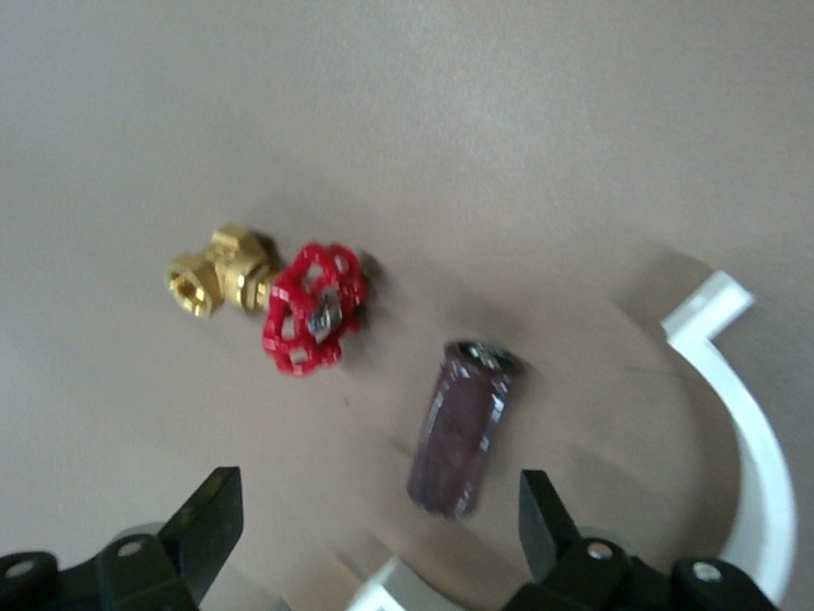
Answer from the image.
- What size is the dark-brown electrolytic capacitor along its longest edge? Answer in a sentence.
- That's around 6.7 cm.
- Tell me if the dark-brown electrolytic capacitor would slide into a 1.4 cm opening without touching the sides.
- no
